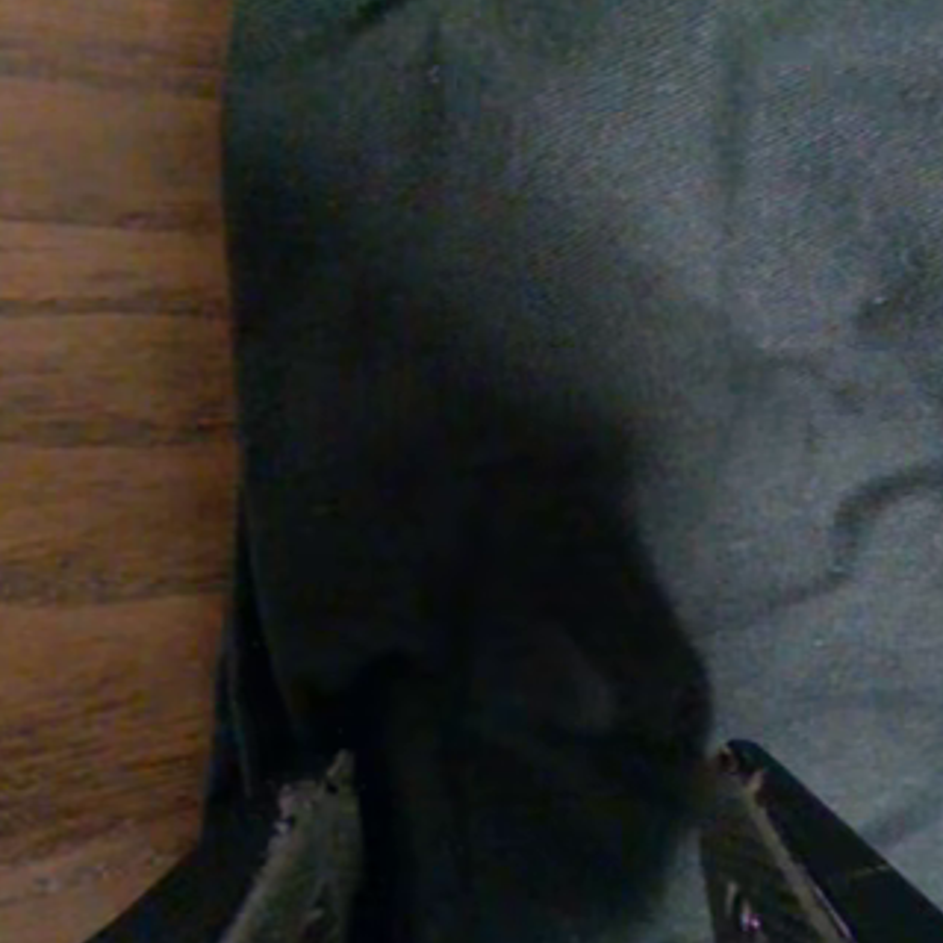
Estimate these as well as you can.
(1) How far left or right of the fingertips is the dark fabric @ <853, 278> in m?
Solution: 0.040 metres right
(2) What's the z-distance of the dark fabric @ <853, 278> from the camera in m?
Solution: around 0.119 metres
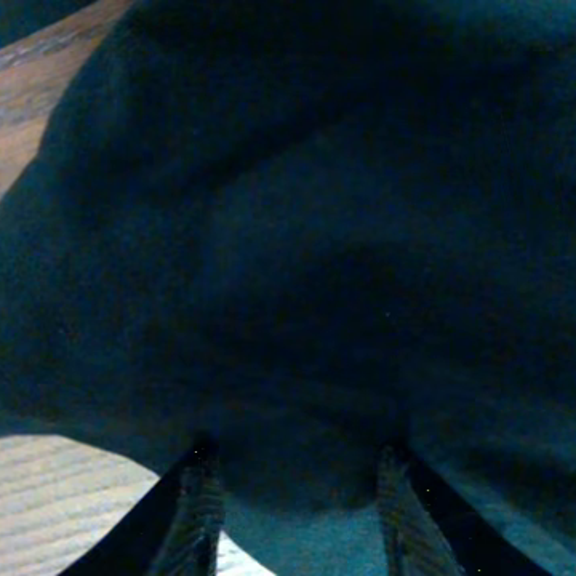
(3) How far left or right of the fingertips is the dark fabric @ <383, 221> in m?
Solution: 0.016 metres right
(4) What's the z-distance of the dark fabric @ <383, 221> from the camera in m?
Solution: around 0.097 metres
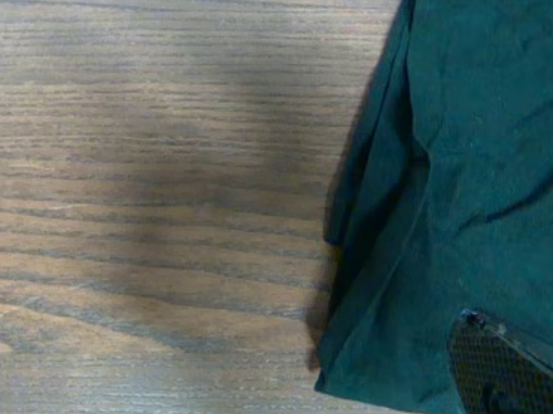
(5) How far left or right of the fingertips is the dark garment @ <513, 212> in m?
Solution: 0.144 metres right
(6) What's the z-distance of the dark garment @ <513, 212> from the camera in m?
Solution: around 0.239 metres
